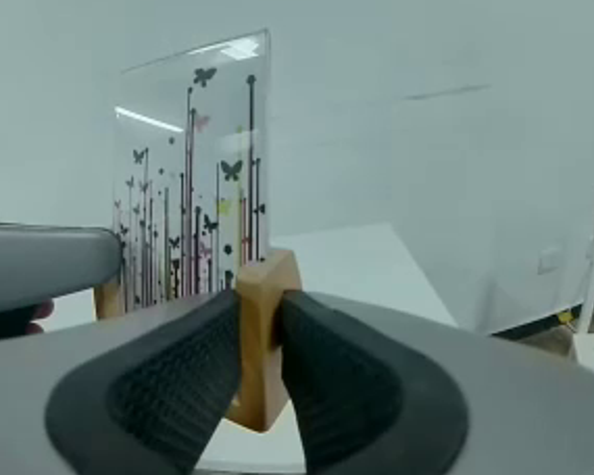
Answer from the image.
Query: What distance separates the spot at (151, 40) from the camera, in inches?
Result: 32.2 in
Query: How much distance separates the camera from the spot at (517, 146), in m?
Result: 0.959 m
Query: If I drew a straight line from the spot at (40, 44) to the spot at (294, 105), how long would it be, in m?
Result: 1.025 m
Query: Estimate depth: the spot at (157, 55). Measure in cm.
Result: 83.9 cm
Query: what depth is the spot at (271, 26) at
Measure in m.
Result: 0.805 m
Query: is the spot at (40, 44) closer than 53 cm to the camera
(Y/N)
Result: N
